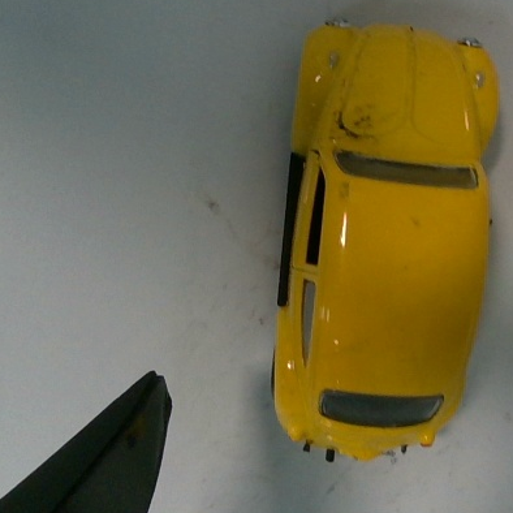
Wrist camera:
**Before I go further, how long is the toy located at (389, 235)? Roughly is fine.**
9 centimetres

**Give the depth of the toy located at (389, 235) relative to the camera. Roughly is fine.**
10 centimetres

